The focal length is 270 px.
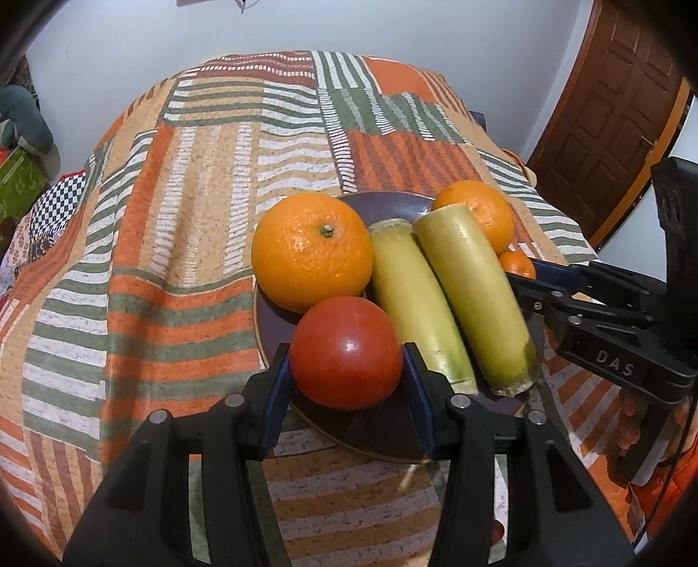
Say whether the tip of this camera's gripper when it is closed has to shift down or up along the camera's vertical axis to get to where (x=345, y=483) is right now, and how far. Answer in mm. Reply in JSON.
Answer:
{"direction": "down", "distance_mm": 68}

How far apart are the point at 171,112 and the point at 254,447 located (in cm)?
33.4

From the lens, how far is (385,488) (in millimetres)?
106

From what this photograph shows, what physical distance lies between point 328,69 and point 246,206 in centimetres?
31.9

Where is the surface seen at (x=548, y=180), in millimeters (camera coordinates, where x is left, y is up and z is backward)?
(-1511, 765, -1519)

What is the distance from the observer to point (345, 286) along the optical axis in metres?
0.131

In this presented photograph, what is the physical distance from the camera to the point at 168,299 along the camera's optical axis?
0.151 meters

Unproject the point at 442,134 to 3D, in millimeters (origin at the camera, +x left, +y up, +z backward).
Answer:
(-131, 208, -323)

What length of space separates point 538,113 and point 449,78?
3.204 ft

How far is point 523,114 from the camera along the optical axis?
4.423ft

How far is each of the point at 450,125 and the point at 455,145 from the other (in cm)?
7.2

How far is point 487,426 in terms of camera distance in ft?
0.200

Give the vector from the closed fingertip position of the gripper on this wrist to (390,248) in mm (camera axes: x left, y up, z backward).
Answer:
(-24, 54, -23)

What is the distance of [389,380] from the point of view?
95mm

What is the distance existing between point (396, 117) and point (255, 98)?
7.23 inches

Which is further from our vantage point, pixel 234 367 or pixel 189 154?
pixel 189 154

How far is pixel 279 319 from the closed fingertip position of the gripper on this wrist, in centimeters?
4.4

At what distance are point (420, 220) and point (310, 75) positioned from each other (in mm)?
341

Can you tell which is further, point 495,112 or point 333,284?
point 495,112

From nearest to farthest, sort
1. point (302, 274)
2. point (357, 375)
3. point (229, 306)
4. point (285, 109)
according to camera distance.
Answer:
point (357, 375) → point (302, 274) → point (229, 306) → point (285, 109)

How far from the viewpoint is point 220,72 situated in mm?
249

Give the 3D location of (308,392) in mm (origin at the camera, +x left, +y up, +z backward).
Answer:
(16, -43, -96)

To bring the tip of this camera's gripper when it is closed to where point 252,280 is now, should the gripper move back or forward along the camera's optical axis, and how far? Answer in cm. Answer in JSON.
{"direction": "forward", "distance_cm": 3.1}

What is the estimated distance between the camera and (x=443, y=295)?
5.57 inches

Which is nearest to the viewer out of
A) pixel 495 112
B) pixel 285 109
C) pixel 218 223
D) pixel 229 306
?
pixel 229 306

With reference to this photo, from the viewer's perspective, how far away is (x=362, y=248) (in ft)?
0.447
